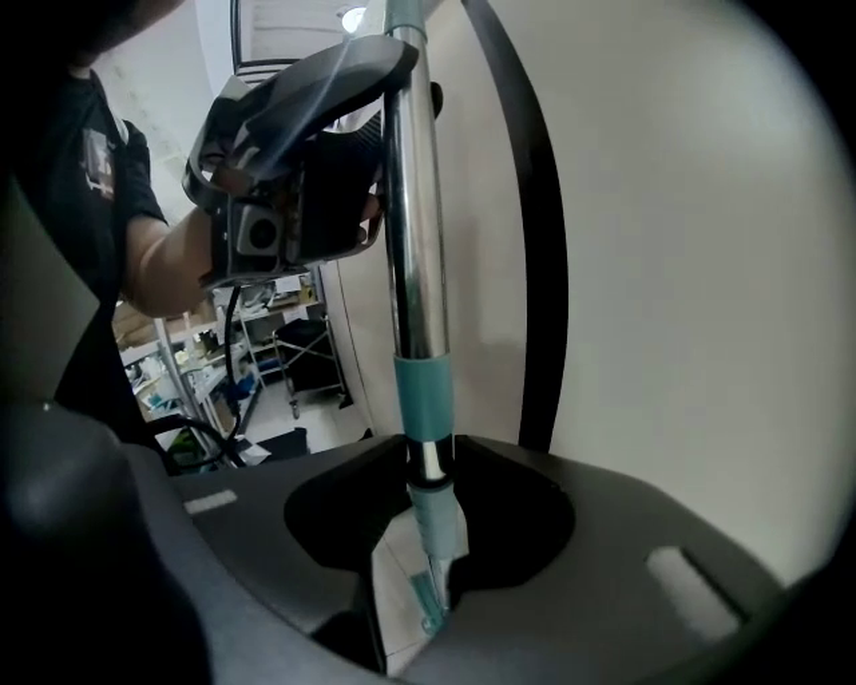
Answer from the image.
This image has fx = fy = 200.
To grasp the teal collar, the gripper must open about 24 mm.
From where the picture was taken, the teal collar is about 85 mm away.
